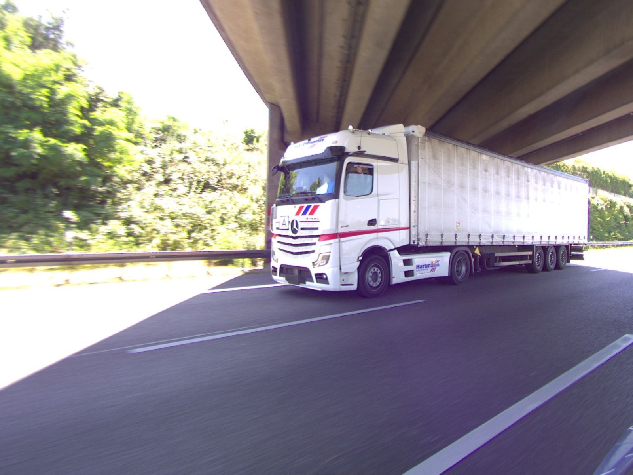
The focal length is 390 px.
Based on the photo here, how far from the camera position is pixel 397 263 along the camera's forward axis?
9659mm

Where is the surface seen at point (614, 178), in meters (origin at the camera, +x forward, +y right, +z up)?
(74.98, 58.27, 11.07)

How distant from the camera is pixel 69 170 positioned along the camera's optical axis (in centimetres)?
1551

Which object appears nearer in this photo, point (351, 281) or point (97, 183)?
point (351, 281)

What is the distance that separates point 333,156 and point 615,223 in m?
60.2

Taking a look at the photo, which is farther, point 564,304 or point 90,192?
point 90,192

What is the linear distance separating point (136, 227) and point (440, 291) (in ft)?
37.1

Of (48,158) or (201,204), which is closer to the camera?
(48,158)

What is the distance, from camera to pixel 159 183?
62.8ft

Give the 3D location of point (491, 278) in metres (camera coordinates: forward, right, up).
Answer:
(12.54, 5.64, -1.26)

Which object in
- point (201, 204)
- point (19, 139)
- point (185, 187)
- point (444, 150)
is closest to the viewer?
point (444, 150)

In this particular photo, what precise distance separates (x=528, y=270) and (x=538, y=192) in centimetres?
294

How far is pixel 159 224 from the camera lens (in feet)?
53.4

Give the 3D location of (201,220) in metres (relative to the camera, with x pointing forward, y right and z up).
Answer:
(17.87, -5.16, 0.74)

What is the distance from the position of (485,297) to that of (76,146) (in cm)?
1683

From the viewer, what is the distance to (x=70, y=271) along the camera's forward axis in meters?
12.0

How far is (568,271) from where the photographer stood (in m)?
14.7

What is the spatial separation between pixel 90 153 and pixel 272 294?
41.9ft

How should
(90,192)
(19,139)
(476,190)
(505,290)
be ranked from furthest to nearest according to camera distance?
1. (90,192)
2. (19,139)
3. (476,190)
4. (505,290)

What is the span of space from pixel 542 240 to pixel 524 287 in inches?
205

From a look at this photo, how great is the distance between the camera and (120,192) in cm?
1752

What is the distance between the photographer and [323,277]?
8813mm

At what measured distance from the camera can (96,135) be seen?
15885 millimetres
